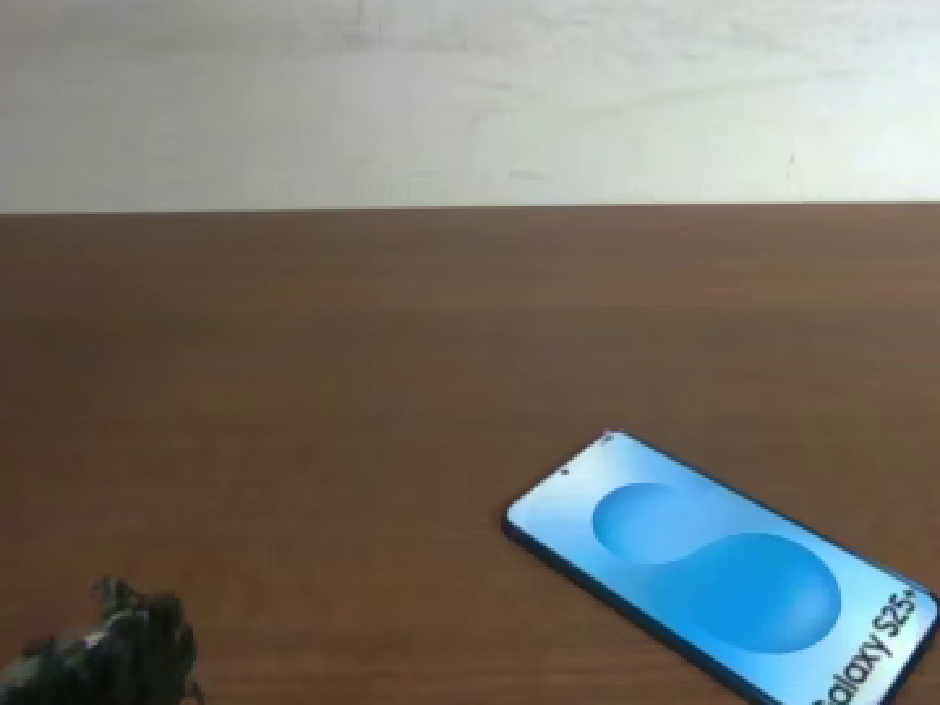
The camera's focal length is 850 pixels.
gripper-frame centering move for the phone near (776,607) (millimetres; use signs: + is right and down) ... 66, 142
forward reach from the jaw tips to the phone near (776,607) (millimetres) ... 163
